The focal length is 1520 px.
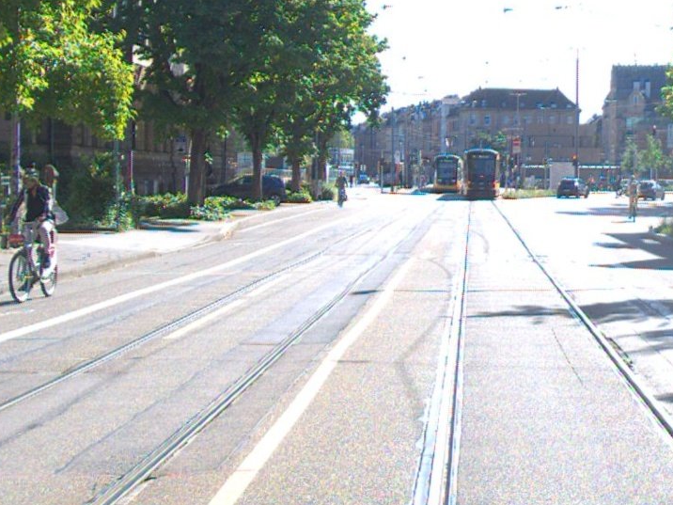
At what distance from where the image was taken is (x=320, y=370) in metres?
12.1

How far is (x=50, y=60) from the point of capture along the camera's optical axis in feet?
96.7

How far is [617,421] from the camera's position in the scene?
9472 mm

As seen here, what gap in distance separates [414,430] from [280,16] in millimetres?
44202

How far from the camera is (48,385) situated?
11608 millimetres

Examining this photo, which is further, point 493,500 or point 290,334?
point 290,334

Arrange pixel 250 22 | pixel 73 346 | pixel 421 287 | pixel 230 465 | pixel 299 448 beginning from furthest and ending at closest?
1. pixel 250 22
2. pixel 421 287
3. pixel 73 346
4. pixel 299 448
5. pixel 230 465

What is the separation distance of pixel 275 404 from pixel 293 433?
121 cm

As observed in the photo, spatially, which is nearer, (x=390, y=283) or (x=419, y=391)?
(x=419, y=391)

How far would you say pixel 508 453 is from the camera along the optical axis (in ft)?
27.8

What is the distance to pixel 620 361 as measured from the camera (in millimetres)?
12554

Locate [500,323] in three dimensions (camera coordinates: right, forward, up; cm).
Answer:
(170, 1575, -72)

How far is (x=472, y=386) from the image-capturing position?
1120 centimetres

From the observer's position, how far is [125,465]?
27.3 feet

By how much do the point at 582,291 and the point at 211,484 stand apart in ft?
43.0

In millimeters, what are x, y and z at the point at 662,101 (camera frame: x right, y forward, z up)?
(9241, 42407, 4087)

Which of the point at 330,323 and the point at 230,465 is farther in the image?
the point at 330,323

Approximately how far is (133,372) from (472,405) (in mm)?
3267

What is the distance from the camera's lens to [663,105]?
4221 cm

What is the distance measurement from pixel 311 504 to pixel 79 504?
1.10m

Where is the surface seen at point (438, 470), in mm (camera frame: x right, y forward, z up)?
(535, 8002, -1088)

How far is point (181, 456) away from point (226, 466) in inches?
19.7

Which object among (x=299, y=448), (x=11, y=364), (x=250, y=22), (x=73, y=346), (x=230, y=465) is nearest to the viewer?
(x=230, y=465)
